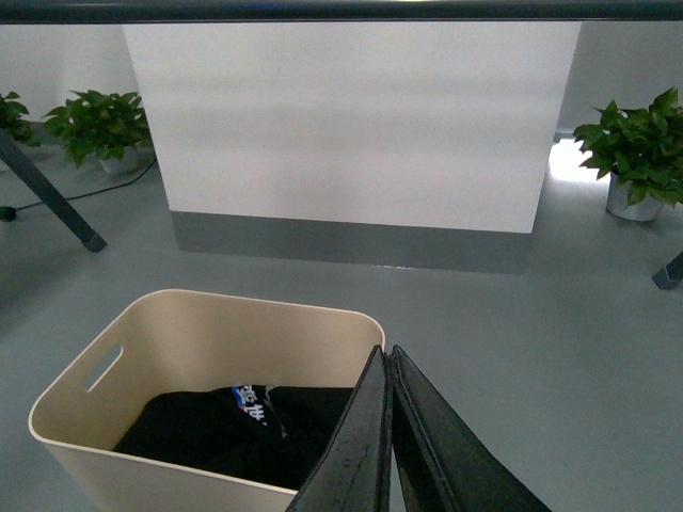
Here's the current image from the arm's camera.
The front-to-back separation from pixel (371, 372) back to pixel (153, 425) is twenty inches.
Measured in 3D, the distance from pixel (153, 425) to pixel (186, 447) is two inches.
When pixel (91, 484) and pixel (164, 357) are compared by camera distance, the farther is pixel (164, 357).
